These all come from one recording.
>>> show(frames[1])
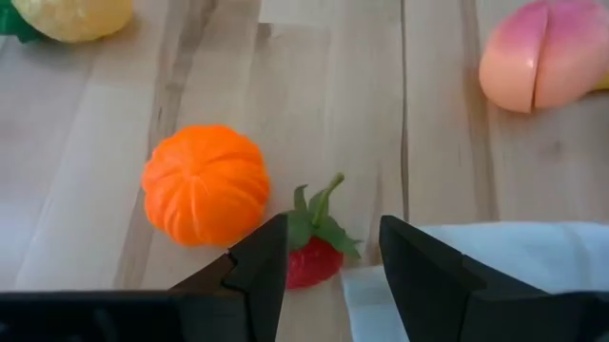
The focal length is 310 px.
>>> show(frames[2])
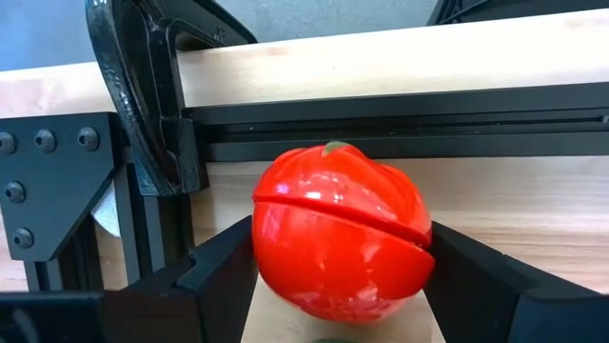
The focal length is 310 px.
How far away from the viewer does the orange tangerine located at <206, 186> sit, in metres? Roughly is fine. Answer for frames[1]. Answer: 0.11 m
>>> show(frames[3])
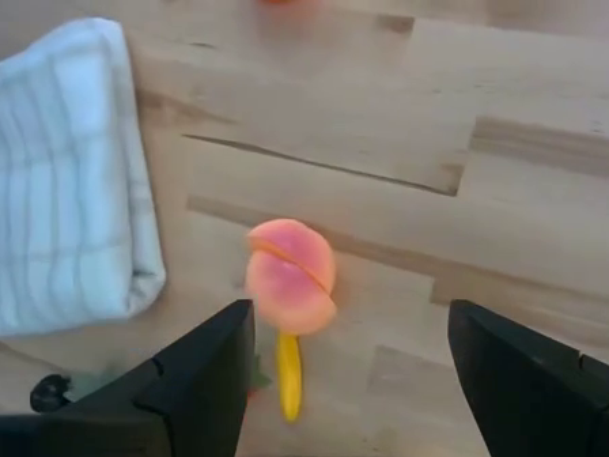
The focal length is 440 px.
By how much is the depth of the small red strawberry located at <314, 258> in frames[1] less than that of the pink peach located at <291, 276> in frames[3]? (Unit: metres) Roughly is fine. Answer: 0.09 m
